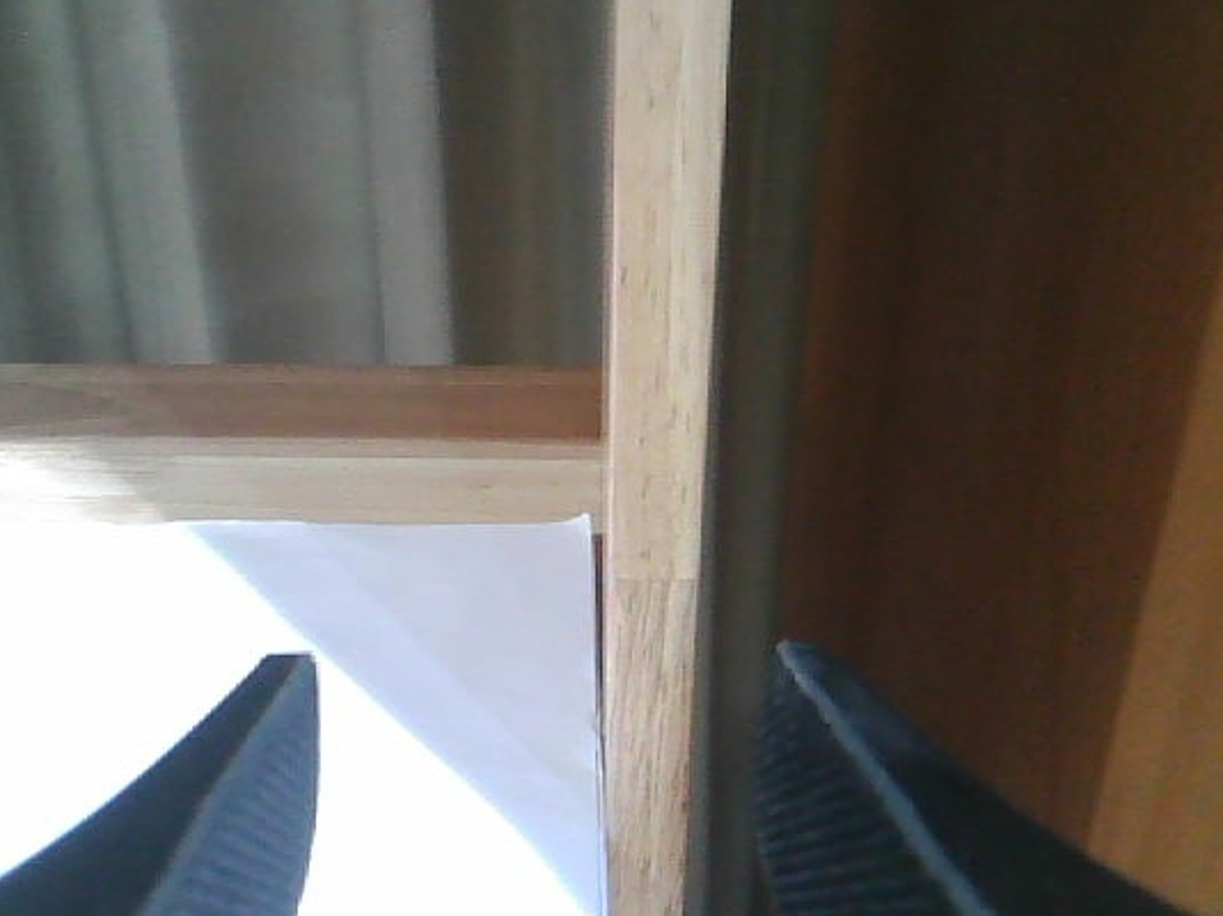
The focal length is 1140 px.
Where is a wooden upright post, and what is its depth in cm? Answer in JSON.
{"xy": [665, 395], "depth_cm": 18.0}
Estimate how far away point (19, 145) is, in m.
0.571
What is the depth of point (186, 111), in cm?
56.6
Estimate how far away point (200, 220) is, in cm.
58.6
